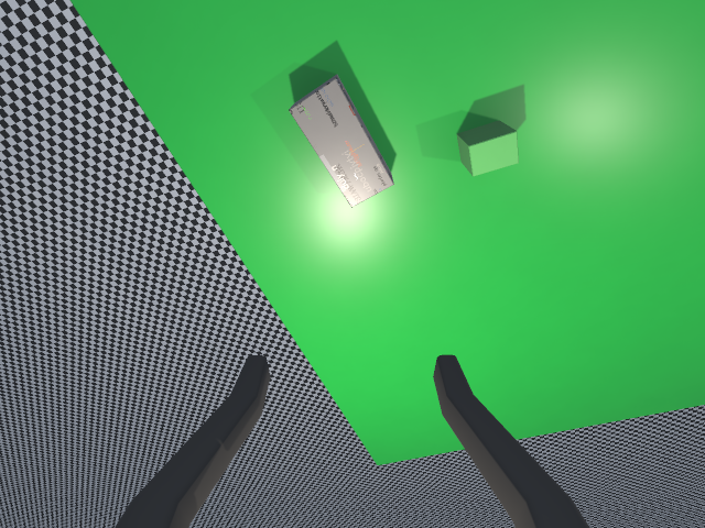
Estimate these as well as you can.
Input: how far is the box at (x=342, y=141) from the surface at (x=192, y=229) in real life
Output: About 1264 mm.
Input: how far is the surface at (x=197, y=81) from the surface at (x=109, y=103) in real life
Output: About 1114 mm.
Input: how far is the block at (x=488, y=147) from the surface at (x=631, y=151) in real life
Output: About 178 mm.
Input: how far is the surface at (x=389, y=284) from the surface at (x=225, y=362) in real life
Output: About 1645 mm.
